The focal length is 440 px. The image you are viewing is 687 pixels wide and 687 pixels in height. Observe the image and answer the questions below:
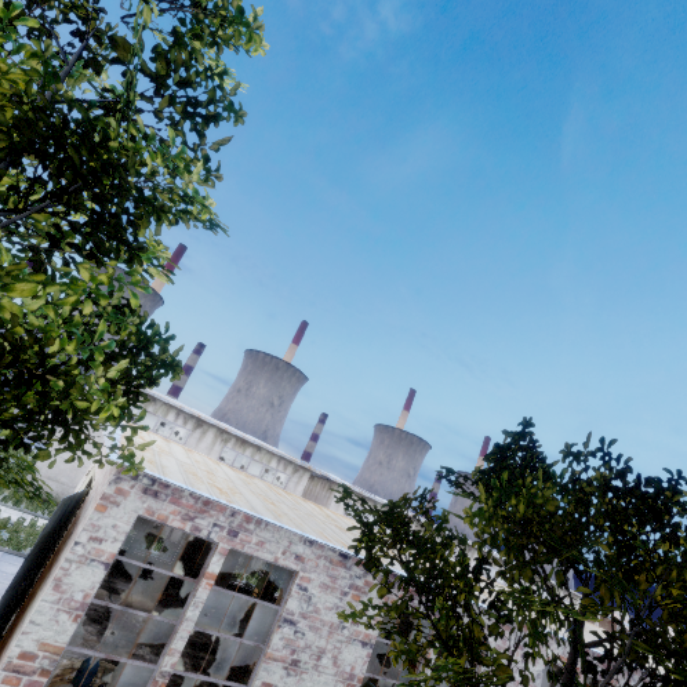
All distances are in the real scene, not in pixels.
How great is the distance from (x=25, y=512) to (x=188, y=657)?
1396 cm

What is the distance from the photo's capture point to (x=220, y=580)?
17429mm

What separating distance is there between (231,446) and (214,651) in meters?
16.8

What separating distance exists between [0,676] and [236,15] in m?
10.5

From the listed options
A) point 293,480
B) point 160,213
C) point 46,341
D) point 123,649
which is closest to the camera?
point 160,213

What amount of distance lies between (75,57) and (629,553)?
8.51 meters

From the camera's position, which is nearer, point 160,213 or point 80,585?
point 160,213

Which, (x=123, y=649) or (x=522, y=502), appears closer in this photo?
(x=522, y=502)

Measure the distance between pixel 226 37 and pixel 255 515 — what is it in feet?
27.4

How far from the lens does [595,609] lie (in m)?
5.19

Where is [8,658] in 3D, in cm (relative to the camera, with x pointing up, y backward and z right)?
(-517, -736, -546)

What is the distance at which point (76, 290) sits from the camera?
176 inches

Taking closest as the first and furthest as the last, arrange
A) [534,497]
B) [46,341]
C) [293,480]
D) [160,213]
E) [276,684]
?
1. [160,213]
2. [46,341]
3. [534,497]
4. [276,684]
5. [293,480]

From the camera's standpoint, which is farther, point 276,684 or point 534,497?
point 276,684

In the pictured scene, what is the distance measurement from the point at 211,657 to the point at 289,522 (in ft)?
26.7

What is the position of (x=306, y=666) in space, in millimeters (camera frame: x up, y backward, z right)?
(-7061, -9603, -783)

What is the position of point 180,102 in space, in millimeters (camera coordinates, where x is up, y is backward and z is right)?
(2996, -5588, -2029)

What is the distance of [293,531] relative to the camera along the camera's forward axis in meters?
9.59

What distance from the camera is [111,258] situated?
5.19 m

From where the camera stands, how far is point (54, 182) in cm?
446

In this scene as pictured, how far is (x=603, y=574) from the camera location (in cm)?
516

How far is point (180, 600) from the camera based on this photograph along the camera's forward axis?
59.7ft

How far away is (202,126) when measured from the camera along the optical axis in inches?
229
